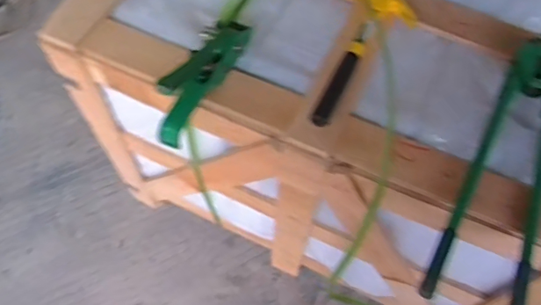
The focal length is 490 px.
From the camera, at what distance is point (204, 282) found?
1524 millimetres

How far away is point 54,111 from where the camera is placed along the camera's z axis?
1.78 m

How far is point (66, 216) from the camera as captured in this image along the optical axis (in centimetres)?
164.5

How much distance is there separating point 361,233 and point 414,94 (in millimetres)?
310

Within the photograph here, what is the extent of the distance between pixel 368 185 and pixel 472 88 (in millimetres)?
272

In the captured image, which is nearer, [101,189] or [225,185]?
[225,185]

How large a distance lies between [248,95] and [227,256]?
83.8 centimetres

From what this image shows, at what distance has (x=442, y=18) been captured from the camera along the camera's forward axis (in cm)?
97.9

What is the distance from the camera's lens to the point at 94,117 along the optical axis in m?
1.12

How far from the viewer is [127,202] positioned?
1.66m

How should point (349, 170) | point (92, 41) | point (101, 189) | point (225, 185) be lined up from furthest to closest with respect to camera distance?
point (101, 189) > point (225, 185) > point (92, 41) > point (349, 170)

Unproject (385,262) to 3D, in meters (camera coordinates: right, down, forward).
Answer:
(0.252, 0.239, 1.061)

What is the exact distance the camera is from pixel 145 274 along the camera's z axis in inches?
60.62

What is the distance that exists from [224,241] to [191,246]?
108mm

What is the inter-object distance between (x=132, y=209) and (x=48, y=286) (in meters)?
0.33

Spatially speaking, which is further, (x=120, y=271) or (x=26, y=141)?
(x=26, y=141)

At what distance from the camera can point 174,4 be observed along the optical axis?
0.96 m

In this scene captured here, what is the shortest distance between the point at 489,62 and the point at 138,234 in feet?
3.86

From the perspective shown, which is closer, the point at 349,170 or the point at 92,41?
the point at 349,170

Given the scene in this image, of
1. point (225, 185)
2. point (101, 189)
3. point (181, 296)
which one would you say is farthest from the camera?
point (101, 189)

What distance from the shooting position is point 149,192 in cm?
146.5

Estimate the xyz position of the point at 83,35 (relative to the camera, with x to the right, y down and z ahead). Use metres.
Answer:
(-0.329, -0.206, 0.883)

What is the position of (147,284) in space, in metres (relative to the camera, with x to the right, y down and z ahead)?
(-0.374, 0.404, 1.527)
